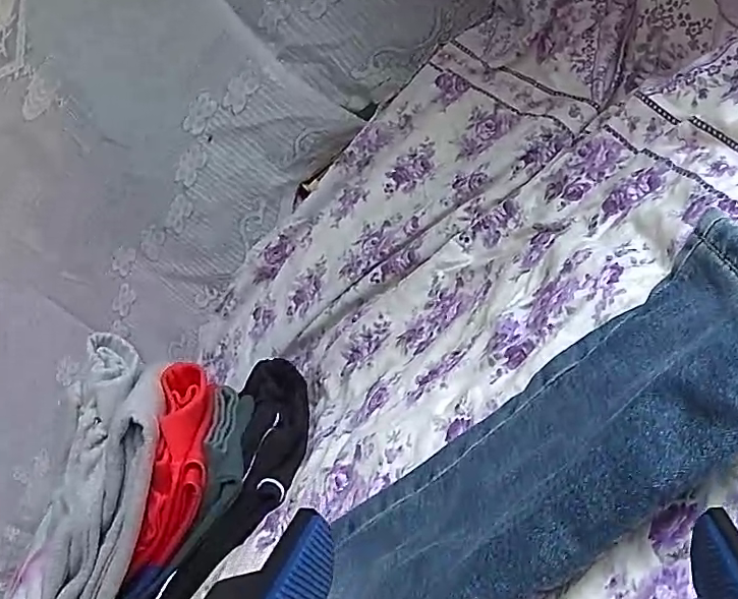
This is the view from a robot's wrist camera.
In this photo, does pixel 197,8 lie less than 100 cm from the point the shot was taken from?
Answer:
Yes
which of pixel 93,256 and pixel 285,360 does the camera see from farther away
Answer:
Pixel 93,256
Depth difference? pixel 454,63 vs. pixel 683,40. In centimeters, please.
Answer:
20.1 cm
